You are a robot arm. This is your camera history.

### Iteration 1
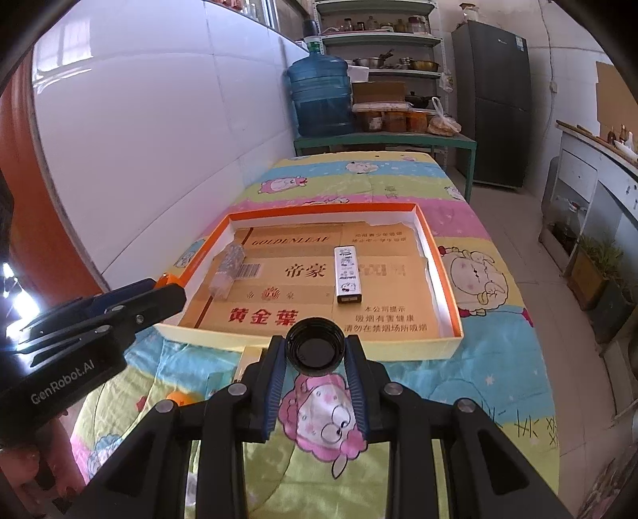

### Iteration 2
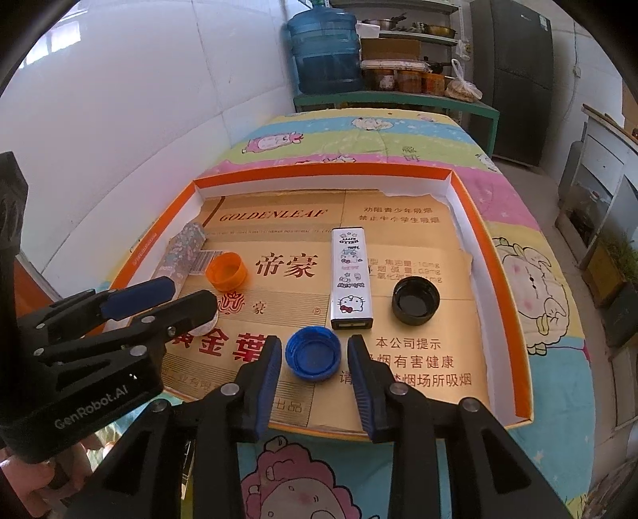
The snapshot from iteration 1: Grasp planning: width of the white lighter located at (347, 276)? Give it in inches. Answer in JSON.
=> {"answer_in": 1.0}
